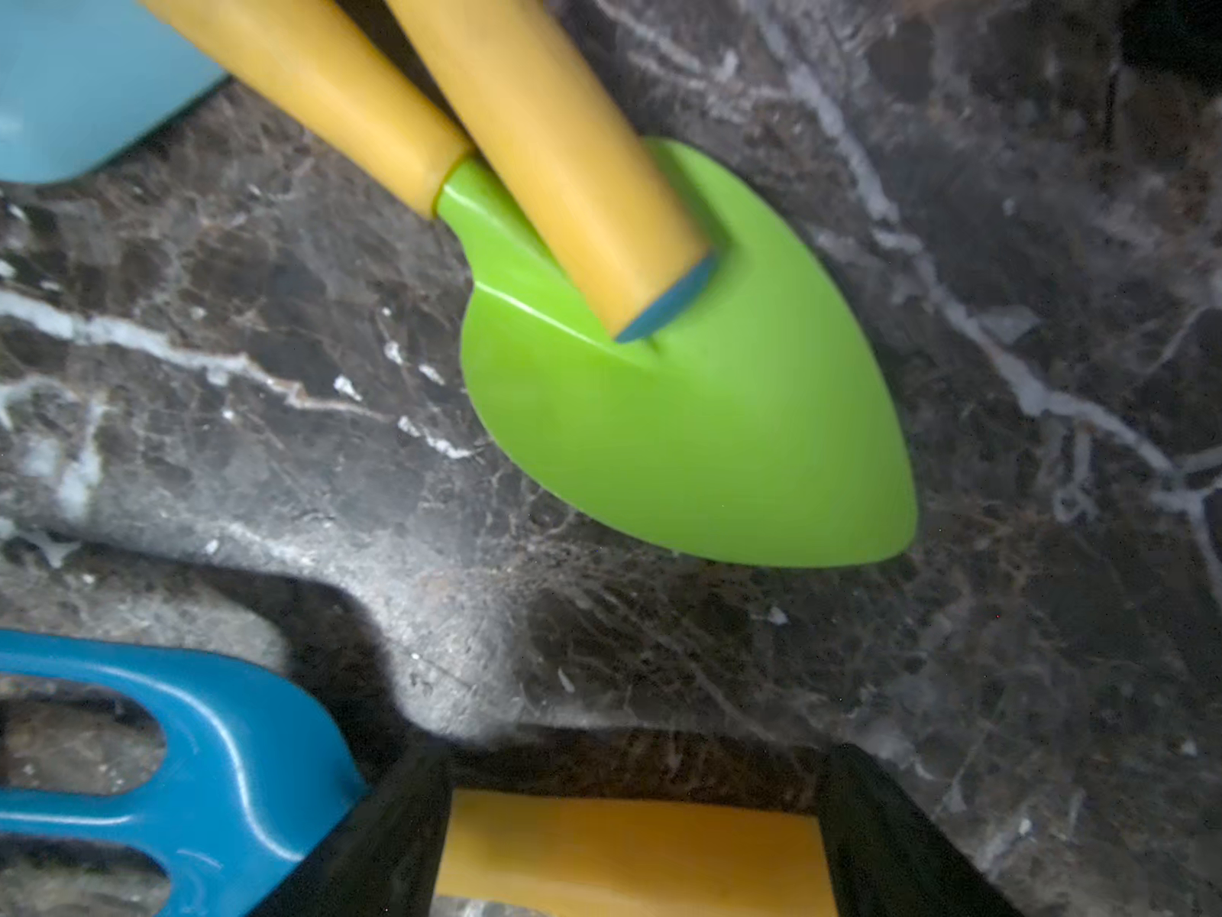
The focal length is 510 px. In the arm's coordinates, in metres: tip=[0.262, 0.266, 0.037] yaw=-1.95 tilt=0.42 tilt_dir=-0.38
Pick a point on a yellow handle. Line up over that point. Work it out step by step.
Yellow handle: pixel (291, 46)
Spot straight below the gripper: (630, 694)
Gap right in the image ~ -0.059 m
Gap up in the image ~ 0.119 m
Image right, in the arm's axes = (cos(yaw), sin(yaw)) = (cos(-1.95), sin(-1.95)) = (-0.370, -0.929)
Image up, in the arm's axes = (-sin(yaw), cos(yaw)) = (0.929, -0.370)
Move = gap right * image right + gap up * image up = -0.059 * (-0.370, -0.929) + 0.119 * (0.929, -0.370) = (0.132, 0.011) m
New position = tip + move = (0.262, 0.266) + (0.132, 0.011) = (0.394, 0.277) m
Length of the move = sqrt(0.132**2 + 0.011**2) = 0.132 m
Already lined up (within 0.02 m)? 0.132 >= 0.02, so no
